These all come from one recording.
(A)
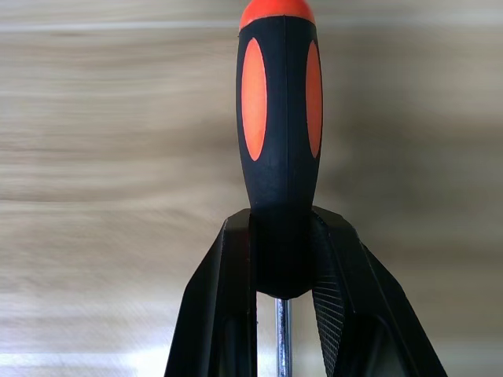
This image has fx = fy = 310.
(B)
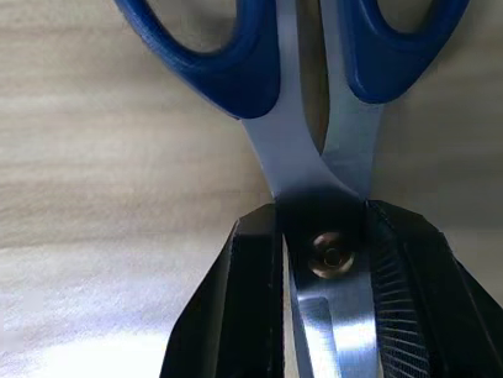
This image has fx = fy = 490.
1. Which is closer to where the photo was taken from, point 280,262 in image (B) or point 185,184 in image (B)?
point 280,262 in image (B)
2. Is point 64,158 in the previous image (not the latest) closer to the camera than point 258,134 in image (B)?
nope
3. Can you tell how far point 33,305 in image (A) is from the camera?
12.6 centimetres
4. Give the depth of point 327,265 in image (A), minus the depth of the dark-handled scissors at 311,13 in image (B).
-2.3 centimetres
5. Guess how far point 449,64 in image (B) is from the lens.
10.3 centimetres
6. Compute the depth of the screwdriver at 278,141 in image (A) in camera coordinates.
7.9 centimetres
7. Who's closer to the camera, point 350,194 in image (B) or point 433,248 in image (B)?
point 433,248 in image (B)
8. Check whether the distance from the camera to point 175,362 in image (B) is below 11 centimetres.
yep
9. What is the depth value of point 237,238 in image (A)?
7.4 centimetres
